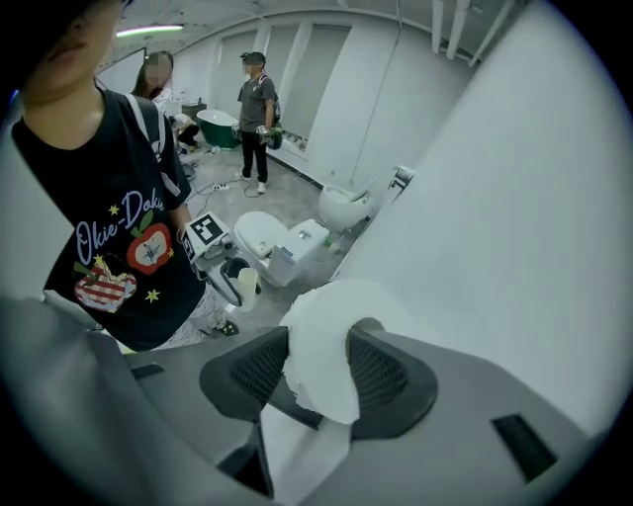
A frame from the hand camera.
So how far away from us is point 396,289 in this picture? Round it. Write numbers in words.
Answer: twenty-three centimetres
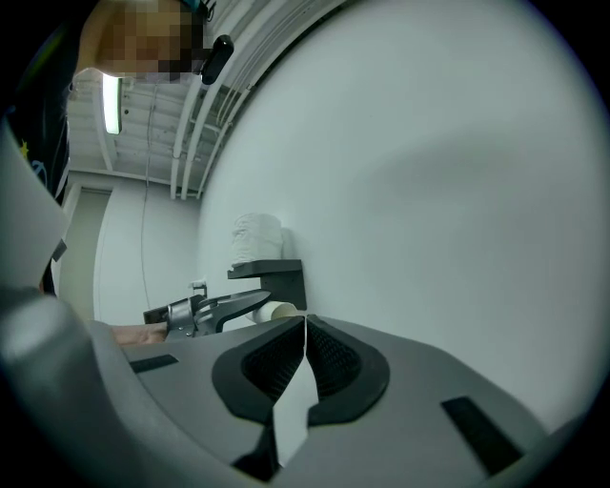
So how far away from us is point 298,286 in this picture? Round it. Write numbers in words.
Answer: twenty-seven centimetres
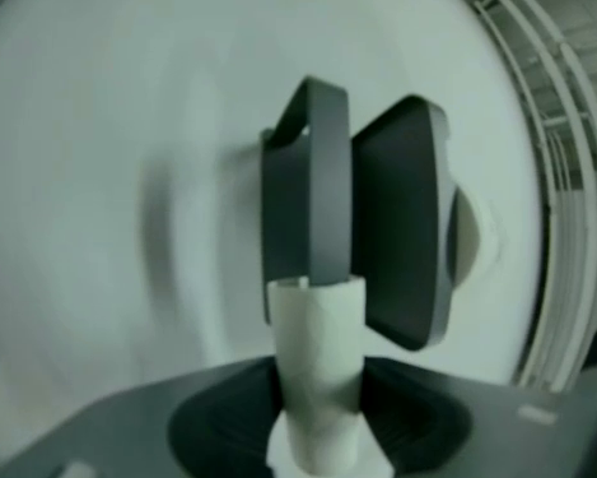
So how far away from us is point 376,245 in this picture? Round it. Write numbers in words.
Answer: thirteen centimetres
